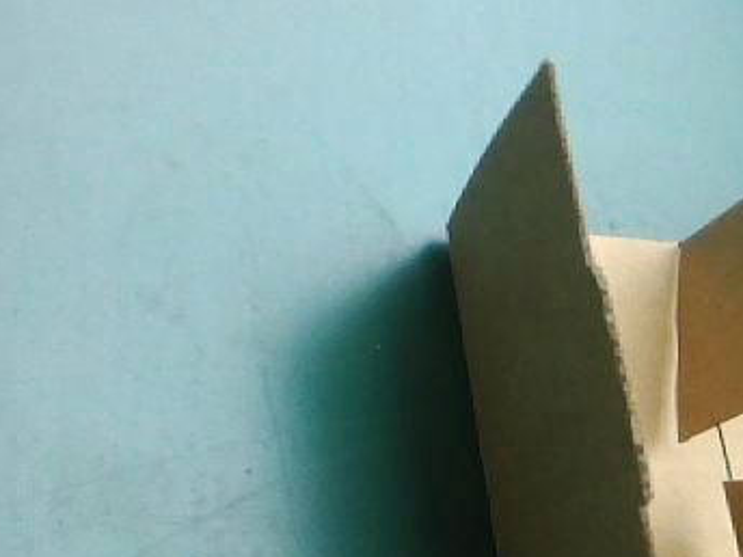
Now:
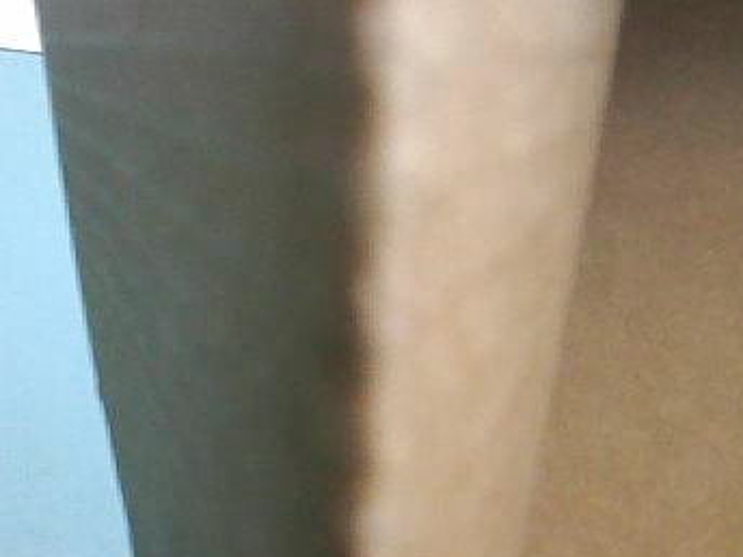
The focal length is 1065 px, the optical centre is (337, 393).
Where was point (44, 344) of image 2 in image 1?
out of view
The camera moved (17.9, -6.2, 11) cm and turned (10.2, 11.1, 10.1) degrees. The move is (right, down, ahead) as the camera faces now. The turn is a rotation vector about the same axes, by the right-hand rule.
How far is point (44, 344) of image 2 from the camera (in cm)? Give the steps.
In image 1: out of view, so can't triangulate
Estimated depth ≈ 42.2 cm
